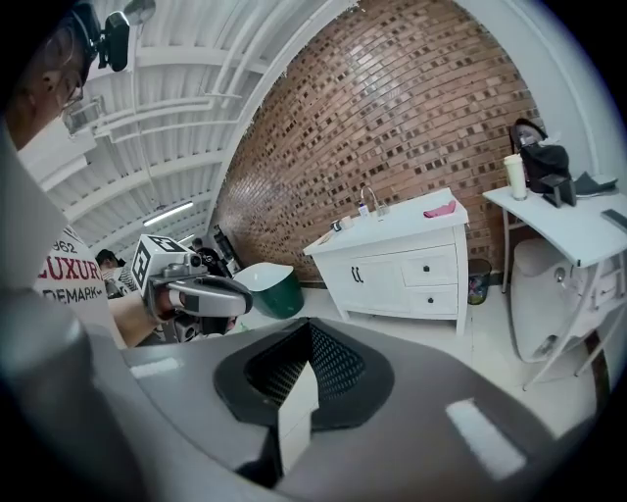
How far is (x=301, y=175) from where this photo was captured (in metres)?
1.583

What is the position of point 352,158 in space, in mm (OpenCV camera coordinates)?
(339, -756, 1138)

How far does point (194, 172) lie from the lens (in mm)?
2649

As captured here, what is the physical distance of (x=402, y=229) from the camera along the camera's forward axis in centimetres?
66.5

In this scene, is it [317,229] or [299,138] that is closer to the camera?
[299,138]

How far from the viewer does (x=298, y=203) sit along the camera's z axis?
1803mm

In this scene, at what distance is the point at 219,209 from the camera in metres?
3.810

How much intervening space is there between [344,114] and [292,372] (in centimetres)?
151.1

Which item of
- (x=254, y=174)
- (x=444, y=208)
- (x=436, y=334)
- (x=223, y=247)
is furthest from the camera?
(x=223, y=247)

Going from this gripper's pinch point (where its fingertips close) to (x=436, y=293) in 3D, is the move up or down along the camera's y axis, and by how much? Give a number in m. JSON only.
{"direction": "down", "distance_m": 0.221}

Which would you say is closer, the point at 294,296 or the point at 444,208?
the point at 444,208

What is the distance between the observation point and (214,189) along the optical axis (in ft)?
11.288

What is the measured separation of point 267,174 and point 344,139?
121.7 centimetres

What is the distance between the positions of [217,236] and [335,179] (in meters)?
3.733

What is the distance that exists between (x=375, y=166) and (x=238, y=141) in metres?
2.241

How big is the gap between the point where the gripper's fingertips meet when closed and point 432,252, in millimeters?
811

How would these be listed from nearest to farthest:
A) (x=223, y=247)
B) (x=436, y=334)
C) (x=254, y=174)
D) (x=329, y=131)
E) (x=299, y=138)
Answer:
(x=436, y=334) < (x=329, y=131) < (x=299, y=138) < (x=254, y=174) < (x=223, y=247)

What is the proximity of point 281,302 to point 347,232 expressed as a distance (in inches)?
49.19

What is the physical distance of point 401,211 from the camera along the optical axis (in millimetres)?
1019

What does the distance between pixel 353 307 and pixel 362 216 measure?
0.796 metres

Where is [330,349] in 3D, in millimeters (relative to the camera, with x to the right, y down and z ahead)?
(10, 57, 72)

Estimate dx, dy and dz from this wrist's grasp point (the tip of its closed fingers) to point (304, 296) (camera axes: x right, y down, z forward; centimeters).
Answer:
(-12.4, 72.9, 212.5)

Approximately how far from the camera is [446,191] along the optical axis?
2.562 ft

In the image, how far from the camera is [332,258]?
3.634ft

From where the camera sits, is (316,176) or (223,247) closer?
(316,176)

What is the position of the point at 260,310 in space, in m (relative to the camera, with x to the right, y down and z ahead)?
(-0.821, 1.000, 2.137)

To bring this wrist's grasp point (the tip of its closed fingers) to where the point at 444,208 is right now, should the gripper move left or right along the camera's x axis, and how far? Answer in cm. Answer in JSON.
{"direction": "right", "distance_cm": 69.0}
